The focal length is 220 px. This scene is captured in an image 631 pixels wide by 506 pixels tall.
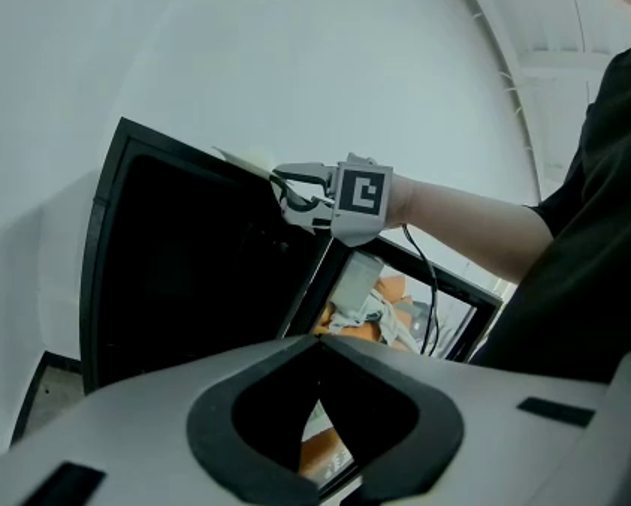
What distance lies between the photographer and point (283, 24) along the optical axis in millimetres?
544

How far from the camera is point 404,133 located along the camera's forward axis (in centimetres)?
96.5

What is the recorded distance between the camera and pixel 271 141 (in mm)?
716

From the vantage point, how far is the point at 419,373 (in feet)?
0.23

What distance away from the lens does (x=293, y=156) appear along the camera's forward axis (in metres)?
0.77

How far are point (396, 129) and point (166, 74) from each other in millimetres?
962

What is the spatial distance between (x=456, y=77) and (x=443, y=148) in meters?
0.48

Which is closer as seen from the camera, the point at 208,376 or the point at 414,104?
the point at 208,376

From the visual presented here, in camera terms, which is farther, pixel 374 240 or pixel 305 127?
pixel 305 127

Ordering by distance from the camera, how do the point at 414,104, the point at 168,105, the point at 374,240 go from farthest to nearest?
1. the point at 414,104
2. the point at 168,105
3. the point at 374,240

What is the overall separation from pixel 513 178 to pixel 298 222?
8.977 ft

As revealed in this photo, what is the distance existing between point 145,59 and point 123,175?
565mm

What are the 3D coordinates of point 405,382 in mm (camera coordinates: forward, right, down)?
(67, 29, 42)

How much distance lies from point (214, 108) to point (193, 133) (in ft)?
0.35

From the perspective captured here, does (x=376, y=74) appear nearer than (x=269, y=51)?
No

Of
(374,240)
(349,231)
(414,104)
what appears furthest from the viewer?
(414,104)

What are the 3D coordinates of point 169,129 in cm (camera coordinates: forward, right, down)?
(55.1, -44.8, -36.4)

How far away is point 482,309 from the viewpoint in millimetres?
412

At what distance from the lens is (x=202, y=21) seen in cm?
43.8

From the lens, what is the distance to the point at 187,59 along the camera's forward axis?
0.48 m

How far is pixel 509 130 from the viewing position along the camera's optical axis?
4.936 feet

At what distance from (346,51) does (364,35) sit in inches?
5.39

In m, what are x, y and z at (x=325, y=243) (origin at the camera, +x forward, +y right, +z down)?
(0.386, 0.017, -0.016)
